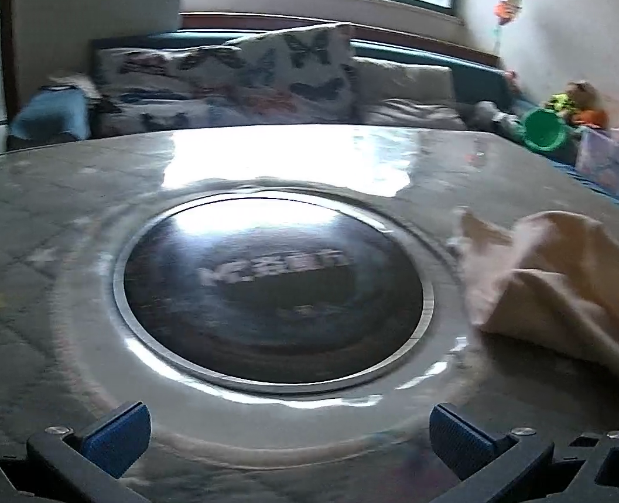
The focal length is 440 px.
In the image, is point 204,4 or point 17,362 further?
point 204,4

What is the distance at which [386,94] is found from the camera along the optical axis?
1.960 meters

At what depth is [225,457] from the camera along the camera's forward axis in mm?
174

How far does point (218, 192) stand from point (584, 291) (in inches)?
12.81

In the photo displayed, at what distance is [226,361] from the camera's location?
22.8 centimetres

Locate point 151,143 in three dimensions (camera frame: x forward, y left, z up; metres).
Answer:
(0.504, 0.194, 0.138)

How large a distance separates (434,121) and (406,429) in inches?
76.10

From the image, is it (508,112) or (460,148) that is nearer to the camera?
(460,148)

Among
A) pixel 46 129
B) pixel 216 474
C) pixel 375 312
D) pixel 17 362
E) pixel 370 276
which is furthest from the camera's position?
pixel 46 129

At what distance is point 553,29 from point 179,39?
2087 millimetres

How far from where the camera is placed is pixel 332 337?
0.254 metres

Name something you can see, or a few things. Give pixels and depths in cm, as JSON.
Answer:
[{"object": "crumpled peach-cream garment", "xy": [575, 291], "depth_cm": 26.8}, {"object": "round black cooktop", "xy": [270, 291], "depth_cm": 28.6}]

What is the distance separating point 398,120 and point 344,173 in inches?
60.05

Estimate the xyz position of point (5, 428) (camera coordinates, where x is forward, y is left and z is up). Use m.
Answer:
(0.161, 0.150, -0.084)

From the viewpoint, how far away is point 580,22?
6.078 ft

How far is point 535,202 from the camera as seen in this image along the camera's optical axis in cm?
50.4

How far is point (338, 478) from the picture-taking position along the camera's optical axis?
172mm

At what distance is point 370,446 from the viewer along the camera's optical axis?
0.188 metres
